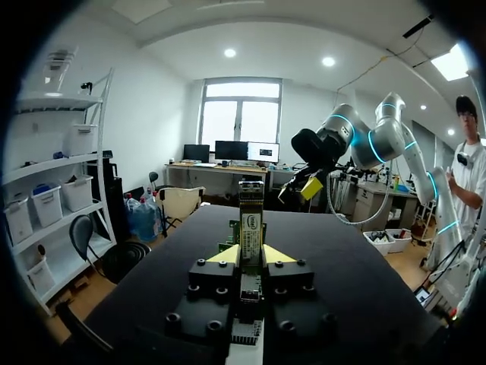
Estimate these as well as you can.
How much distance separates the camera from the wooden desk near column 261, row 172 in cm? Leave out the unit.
239
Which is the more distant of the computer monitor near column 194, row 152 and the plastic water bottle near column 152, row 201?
computer monitor
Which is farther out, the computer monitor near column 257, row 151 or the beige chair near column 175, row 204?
computer monitor
